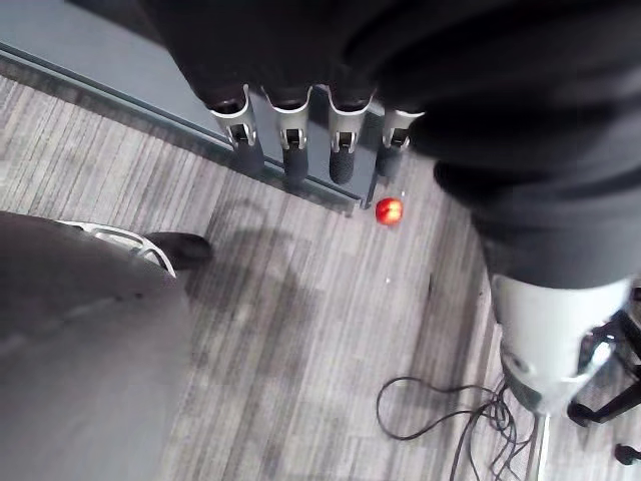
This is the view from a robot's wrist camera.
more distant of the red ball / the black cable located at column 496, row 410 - the black cable
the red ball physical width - 2.1 inches
